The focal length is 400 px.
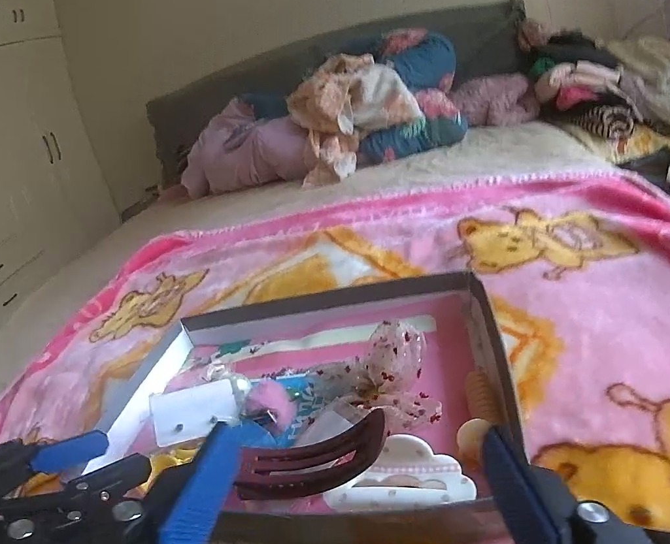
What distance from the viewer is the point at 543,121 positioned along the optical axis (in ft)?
4.48

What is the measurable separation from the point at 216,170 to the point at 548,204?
1.28m

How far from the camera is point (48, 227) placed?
217.2 cm

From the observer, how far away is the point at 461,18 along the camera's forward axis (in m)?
1.64

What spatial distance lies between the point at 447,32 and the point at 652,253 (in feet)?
5.75

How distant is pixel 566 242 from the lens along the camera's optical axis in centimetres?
41.1

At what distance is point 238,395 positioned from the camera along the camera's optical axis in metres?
0.27

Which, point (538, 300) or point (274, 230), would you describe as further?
point (274, 230)

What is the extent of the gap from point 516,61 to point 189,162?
5.252 ft

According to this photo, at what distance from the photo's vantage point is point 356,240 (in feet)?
1.87

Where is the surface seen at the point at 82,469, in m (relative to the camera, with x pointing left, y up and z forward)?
(0.175, -0.126, 0.209)

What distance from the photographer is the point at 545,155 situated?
0.84m

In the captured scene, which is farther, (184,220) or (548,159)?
(184,220)

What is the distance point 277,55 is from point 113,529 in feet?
7.49

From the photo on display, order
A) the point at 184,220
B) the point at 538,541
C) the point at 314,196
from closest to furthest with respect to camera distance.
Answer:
the point at 538,541
the point at 314,196
the point at 184,220

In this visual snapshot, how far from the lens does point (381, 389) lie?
243mm

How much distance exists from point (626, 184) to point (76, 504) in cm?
72.7

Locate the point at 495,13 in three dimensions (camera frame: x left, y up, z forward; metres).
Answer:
(-0.758, 1.329, 1.584)

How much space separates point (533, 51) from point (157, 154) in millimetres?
2130

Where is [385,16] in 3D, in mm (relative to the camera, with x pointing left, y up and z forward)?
(-243, 1404, 1845)

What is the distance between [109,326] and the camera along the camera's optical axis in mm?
566

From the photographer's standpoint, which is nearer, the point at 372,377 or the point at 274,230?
the point at 372,377

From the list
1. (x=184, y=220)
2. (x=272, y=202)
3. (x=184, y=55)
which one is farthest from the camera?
(x=184, y=55)
